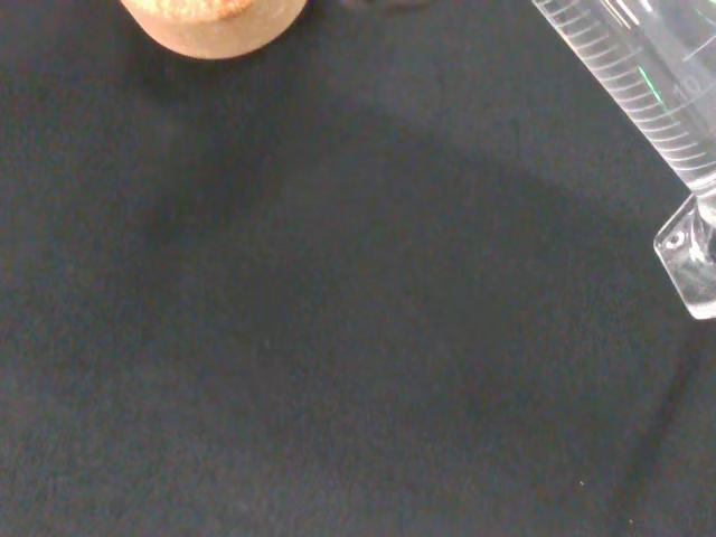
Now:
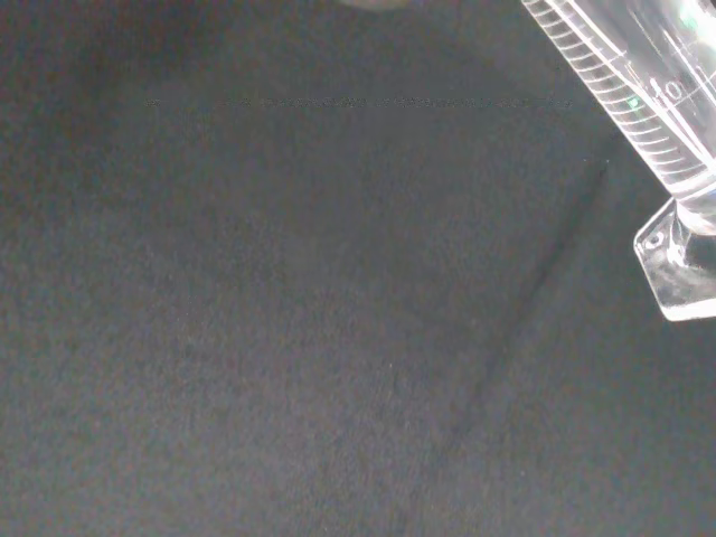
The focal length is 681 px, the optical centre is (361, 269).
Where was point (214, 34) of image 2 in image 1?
[271, 185]
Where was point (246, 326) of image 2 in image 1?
[303, 489]
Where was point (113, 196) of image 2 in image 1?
[170, 346]
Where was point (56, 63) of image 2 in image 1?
[128, 224]
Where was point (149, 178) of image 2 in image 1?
[206, 326]
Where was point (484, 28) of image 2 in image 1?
[547, 153]
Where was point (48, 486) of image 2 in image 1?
out of view
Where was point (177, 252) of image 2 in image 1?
[230, 403]
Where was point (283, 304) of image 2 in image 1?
[344, 463]
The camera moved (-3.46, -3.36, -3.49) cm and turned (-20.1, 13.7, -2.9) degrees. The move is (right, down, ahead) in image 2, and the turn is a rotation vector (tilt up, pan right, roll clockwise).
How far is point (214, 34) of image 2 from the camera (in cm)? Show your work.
Same point in image 1: (271, 185)
Lens distortion: small
Corrected for the turn = (271, 185) rotated by (20.1, -13.7, 2.9) degrees = (85, -107)
Shift in y = -107 - 34 = -141 px
Pixels from centre = -107 - 269 = -376 px
Depth = (focal length * move down - pixels from centre * move ahead) / shift = (681 * (-3.36) - (-376) * (-3.49)) / (-141) = (-2288.16 - 1312.24) / (-141) = -3600.4 / (-141) = 25.5 cm
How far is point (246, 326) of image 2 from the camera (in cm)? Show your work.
Same point in image 1: (303, 489)
Lens distortion: small
Corrected for the turn = (303, 489) rotated by (20.1, -13.7, 2.9) degrees = (133, 239)
Shift in x = 133 - 246 = -113 px
Pixels from centre = 133 - 361 = -228 px
Depth = (focal length * move right - pixels from centre * move ahead) / shift = (681 * (-3.46) - (-228) * (-3.49)) / (-113) = (-2356.26 - 795.72) / (-113) = -3151.98 / (-113) = 27.9 cm
